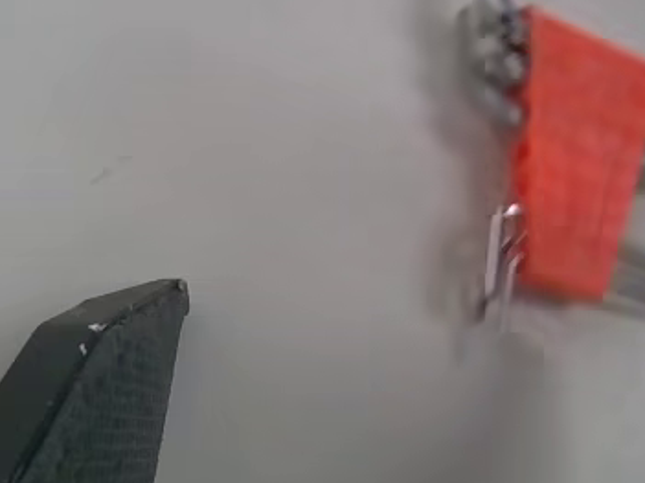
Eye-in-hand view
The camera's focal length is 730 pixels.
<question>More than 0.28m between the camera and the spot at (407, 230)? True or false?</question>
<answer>False.</answer>
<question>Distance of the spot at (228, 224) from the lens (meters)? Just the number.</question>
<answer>0.106</answer>
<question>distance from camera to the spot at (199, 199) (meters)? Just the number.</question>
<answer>0.108</answer>
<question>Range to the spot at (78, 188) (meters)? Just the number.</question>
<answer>0.103</answer>
